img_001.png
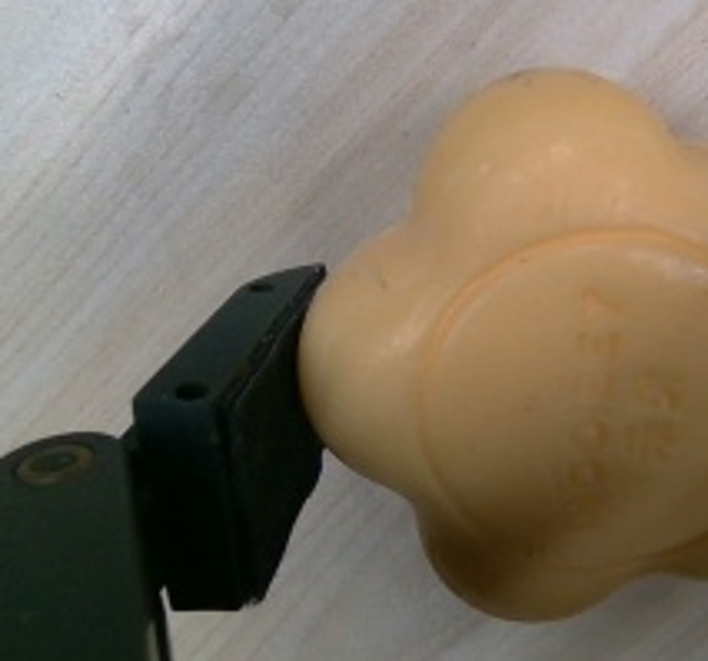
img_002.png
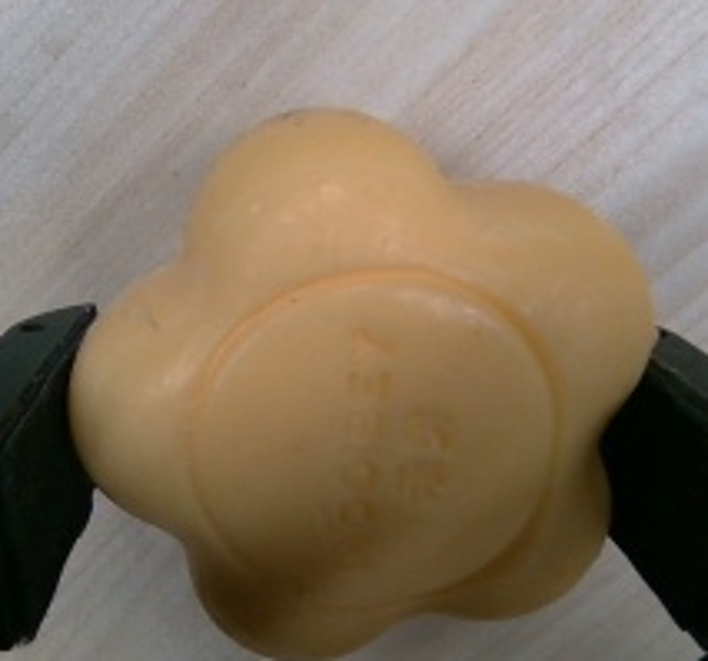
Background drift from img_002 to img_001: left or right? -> Right
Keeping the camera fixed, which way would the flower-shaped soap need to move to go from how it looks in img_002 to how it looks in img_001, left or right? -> Right
